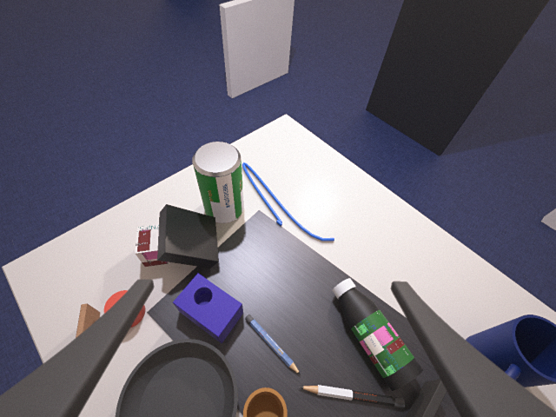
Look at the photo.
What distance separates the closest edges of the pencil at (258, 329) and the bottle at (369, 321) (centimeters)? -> ~8.3 centimetres.
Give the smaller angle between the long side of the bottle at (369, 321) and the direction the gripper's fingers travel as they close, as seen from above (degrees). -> ~61 deg.
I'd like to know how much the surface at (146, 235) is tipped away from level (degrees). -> ~0 deg.
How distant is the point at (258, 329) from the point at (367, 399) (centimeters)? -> ~15.1 centimetres.
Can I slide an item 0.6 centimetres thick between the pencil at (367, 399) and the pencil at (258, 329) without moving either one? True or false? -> True.
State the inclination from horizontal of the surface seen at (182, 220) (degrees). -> ~37 deg.
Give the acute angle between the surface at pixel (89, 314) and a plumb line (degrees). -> ~1 deg.
